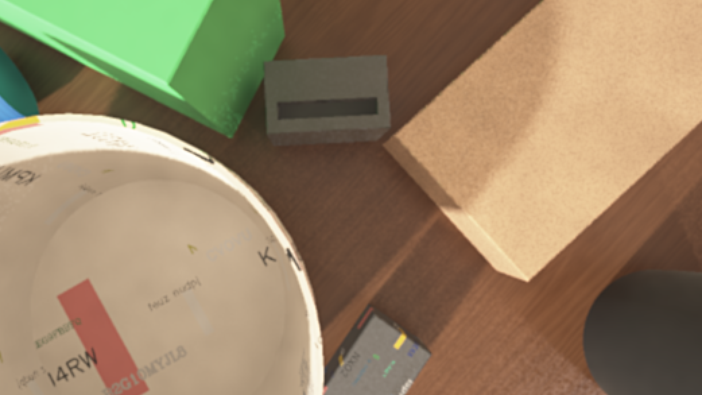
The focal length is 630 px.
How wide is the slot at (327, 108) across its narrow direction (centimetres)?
about 0.9 cm
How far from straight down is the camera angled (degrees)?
about 4 degrees
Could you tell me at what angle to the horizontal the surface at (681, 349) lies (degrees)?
about 89 degrees
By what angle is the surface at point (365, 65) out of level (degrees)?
about 0 degrees
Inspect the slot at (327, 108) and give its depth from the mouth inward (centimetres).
about 1.0 cm
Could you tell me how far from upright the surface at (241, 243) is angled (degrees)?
about 90 degrees
